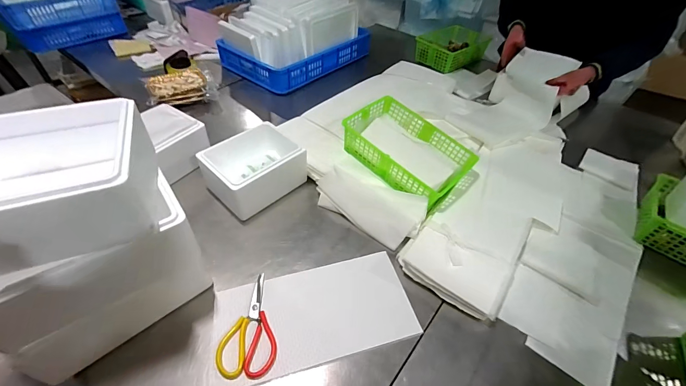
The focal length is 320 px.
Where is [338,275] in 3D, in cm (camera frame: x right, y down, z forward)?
(-1.1, 18.6, 72.4)

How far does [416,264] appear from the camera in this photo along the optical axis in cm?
71.2

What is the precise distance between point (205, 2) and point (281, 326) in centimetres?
157.5

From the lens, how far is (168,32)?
1.584m

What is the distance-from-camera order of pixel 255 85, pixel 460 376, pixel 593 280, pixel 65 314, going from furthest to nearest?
1. pixel 255 85
2. pixel 593 280
3. pixel 460 376
4. pixel 65 314

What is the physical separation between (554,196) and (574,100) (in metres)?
0.507

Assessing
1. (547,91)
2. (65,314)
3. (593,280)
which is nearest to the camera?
(65,314)

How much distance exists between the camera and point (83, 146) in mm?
669

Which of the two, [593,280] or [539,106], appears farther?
[539,106]

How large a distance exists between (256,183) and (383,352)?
1.525ft

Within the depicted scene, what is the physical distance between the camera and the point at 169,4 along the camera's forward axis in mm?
1593

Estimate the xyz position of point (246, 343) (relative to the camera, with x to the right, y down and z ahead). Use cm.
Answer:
(-18.4, 28.6, 61.0)

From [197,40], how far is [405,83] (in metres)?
1.024

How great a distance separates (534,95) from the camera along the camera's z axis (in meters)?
1.041

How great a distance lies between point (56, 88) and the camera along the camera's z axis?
2123 mm

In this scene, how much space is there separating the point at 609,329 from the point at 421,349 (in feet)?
1.242

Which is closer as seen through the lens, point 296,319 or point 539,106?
point 296,319

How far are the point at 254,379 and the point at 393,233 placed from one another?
0.421 m

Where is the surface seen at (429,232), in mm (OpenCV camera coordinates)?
(208, 96, 769)

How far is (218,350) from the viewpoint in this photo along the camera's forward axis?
600 mm

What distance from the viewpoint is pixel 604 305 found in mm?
669

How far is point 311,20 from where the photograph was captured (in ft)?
3.897

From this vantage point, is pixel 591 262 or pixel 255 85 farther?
pixel 255 85
